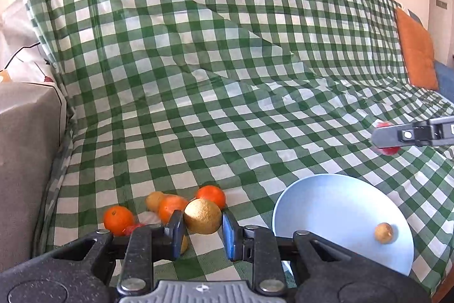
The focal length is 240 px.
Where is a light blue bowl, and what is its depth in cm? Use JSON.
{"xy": [341, 208], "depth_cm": 28.1}
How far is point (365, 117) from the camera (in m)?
0.480
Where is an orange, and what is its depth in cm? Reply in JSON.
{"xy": [118, 217], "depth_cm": 25.3}
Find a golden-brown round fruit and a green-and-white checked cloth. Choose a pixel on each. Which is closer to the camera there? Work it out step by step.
Golden-brown round fruit: pixel (202, 214), depth ≈ 14.5 cm
Green-and-white checked cloth: pixel (250, 72), depth ≈ 57.1 cm
Depths: 14.5 < 57.1
Answer: golden-brown round fruit
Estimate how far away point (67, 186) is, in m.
0.321
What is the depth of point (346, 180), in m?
0.296
